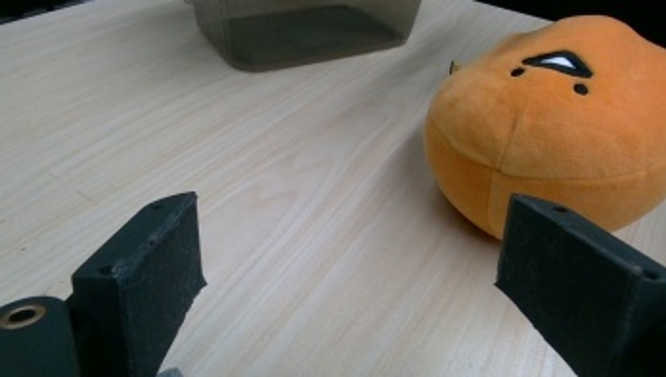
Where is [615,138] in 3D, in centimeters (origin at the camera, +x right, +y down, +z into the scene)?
(11.4, -2.0, 17.2)

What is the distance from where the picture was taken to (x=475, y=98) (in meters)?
0.19

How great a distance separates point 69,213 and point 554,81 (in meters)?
0.25

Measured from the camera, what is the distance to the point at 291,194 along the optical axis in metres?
0.25

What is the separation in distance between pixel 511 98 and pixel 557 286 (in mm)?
121

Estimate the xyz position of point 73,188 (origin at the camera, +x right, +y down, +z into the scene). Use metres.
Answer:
(-0.153, 0.000, 0.237)

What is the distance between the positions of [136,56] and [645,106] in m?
0.37

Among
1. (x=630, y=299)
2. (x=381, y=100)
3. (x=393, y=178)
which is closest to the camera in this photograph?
(x=630, y=299)

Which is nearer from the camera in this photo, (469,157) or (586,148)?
(586,148)

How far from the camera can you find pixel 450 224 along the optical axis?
0.24 metres

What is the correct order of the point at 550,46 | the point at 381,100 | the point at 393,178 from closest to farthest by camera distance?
the point at 550,46 → the point at 393,178 → the point at 381,100

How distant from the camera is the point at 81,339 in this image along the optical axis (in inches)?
2.43

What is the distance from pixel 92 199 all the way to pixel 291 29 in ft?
0.69

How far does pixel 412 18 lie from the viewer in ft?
1.35

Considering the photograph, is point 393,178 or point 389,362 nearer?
point 389,362

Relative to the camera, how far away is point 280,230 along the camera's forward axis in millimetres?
229

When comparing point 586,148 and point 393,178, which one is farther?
point 393,178

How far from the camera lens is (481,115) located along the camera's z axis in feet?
0.62

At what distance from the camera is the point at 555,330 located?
0.08 metres

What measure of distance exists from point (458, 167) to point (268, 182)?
0.374 feet

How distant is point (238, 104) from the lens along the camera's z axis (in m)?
0.32

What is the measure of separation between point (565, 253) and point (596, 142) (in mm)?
115

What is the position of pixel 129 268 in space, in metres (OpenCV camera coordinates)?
(-0.033, 0.013, 0.066)
